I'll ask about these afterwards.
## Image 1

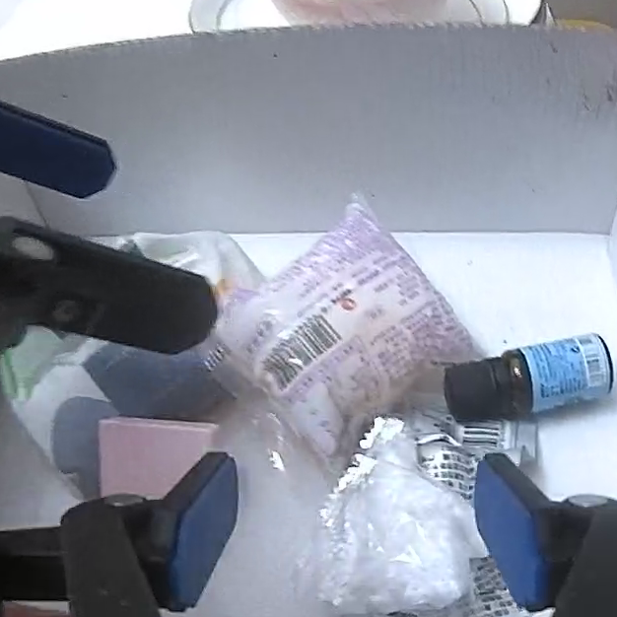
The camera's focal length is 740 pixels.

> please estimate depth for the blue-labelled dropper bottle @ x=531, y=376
Somewhere near 26cm.
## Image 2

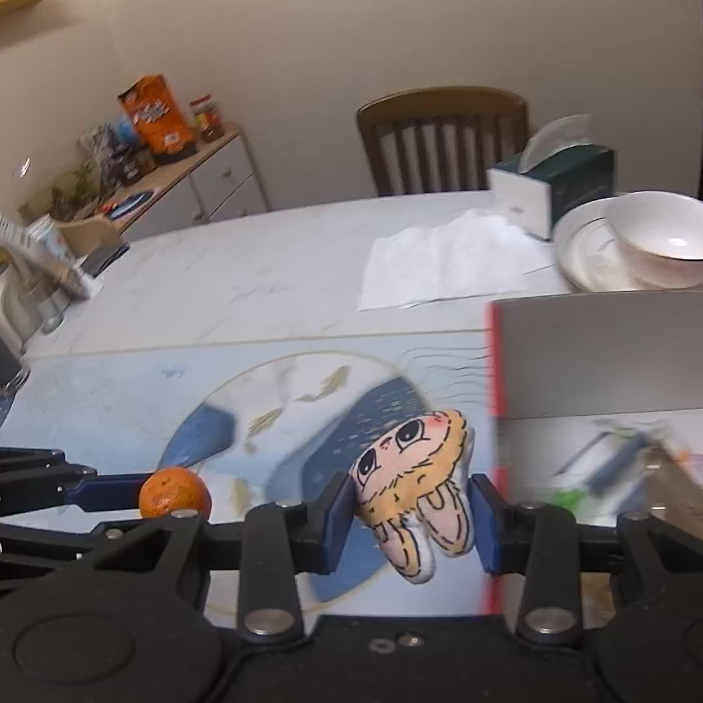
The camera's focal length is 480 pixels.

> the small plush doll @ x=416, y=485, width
3cm, roughly.
